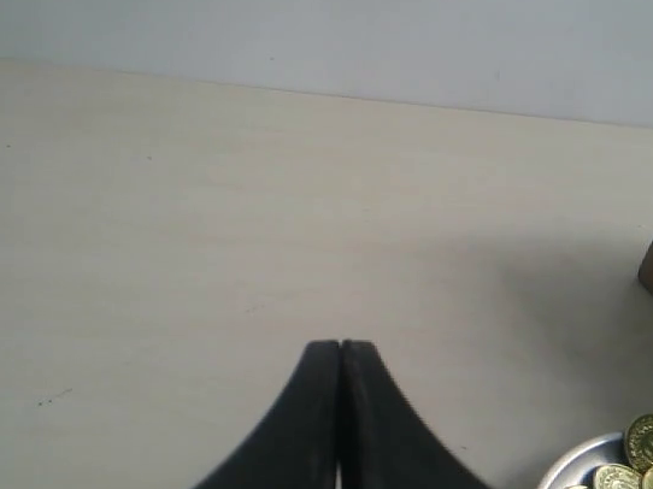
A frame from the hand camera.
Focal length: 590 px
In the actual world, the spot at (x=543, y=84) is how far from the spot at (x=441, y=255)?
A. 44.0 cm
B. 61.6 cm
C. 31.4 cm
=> C
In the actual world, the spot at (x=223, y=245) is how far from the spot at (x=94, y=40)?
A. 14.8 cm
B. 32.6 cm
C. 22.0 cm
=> B
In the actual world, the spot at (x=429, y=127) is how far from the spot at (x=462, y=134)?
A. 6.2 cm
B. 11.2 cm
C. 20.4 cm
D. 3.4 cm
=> D
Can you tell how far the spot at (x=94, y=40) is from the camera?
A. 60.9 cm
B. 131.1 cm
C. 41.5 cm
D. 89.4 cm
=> A
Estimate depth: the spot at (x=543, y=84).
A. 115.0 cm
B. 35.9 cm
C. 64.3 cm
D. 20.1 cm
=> C
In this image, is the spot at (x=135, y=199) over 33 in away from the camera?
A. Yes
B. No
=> B
